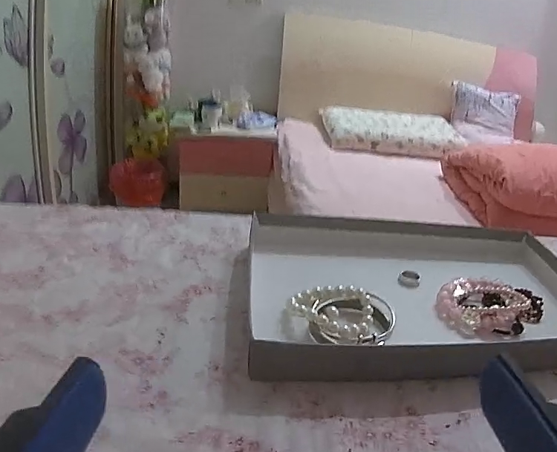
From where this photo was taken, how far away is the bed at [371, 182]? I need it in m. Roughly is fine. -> The depth is 1.63 metres.
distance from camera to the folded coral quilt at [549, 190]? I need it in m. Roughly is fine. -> It's about 1.24 metres away.
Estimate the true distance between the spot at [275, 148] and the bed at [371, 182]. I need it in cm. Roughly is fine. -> About 62 centimetres, straight-line.
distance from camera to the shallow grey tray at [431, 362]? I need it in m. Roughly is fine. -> The depth is 0.30 metres.
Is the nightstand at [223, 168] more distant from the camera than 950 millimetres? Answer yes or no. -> Yes.
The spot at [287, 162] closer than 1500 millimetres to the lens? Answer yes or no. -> No.
